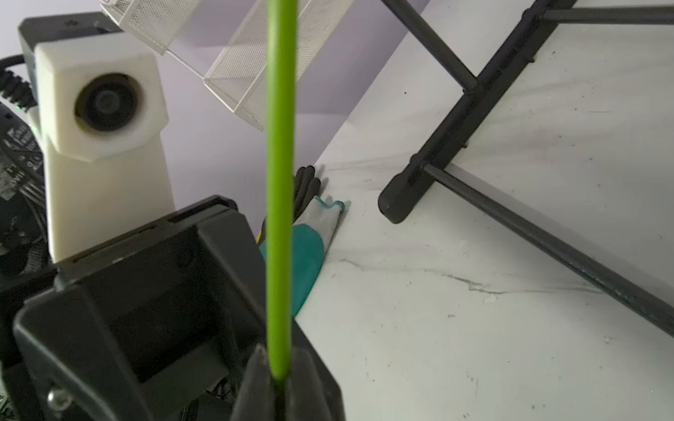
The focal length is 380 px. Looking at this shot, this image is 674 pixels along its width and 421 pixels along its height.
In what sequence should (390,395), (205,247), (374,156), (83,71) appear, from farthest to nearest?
(374,156)
(390,395)
(205,247)
(83,71)

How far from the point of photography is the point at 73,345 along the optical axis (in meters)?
0.104

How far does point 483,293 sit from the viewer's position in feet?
1.116

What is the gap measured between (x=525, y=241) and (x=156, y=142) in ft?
0.971

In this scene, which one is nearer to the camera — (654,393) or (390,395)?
(654,393)

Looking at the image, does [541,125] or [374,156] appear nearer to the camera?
[541,125]

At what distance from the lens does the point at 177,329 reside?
0.155 meters

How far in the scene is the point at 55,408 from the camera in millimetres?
105

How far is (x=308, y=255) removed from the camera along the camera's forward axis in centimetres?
51.4

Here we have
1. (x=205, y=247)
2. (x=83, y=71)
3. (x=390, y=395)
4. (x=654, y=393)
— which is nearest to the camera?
(x=83, y=71)

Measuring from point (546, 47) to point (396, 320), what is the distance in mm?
297

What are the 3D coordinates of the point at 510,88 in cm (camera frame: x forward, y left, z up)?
(41.9, -17.7, 12.1)

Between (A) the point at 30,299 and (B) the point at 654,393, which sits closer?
(A) the point at 30,299

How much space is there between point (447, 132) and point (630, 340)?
224 millimetres

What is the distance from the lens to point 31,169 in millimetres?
164

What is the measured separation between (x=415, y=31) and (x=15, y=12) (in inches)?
21.72

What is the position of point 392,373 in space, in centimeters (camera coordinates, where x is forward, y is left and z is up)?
(36.6, -4.4, -12.9)

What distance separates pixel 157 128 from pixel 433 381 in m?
0.292

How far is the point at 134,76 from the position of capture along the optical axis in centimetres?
11.2

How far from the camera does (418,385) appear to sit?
13.60 inches

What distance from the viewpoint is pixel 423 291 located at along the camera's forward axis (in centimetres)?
38.2

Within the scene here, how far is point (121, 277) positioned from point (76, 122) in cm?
5.3

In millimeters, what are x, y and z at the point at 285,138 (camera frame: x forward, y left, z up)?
(61, 9, 11)
